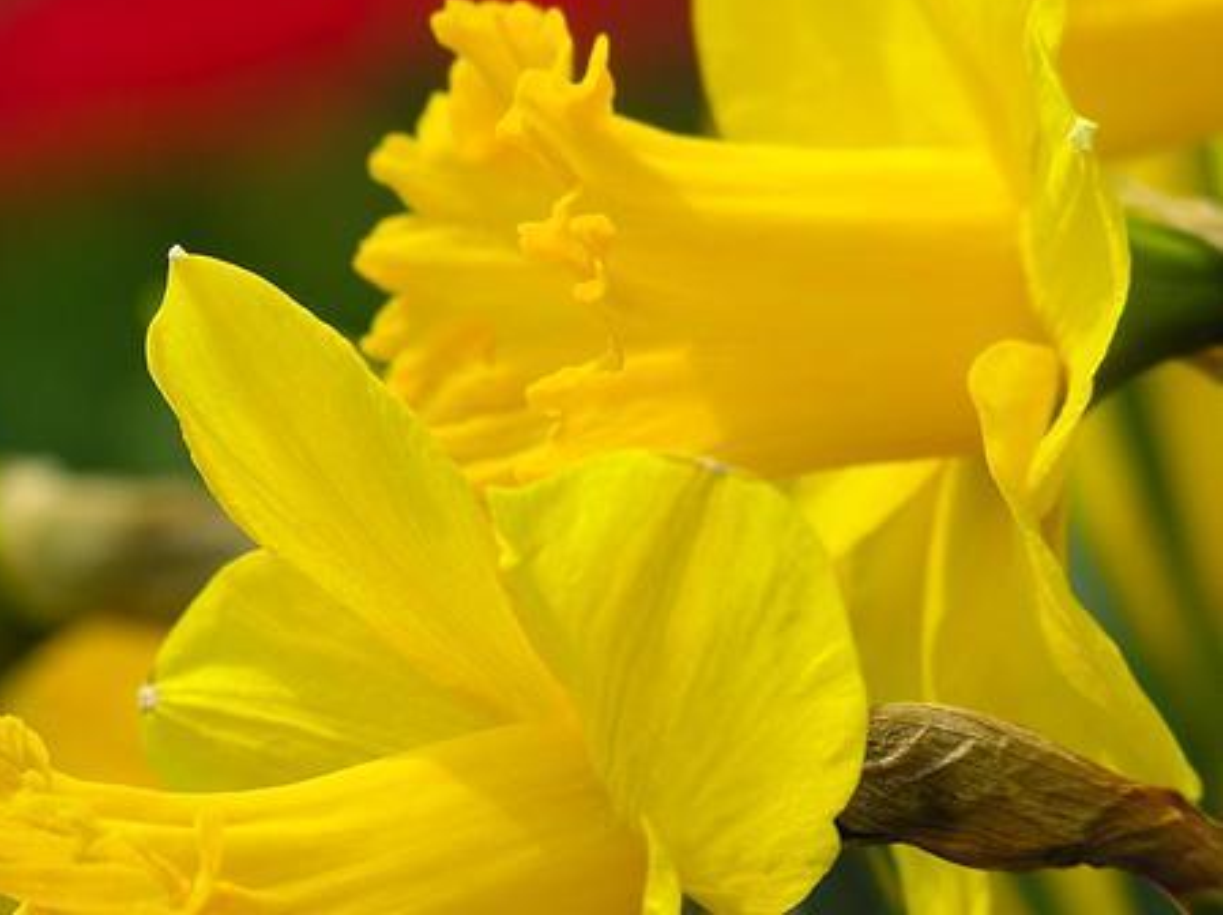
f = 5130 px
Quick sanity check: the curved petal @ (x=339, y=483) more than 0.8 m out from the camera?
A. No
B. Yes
A
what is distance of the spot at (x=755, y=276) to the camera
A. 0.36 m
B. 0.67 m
A
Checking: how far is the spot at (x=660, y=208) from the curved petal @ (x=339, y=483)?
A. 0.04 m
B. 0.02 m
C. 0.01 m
A
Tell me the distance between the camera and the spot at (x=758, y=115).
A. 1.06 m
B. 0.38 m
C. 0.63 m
B
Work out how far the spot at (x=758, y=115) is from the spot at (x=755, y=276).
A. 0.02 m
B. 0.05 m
A
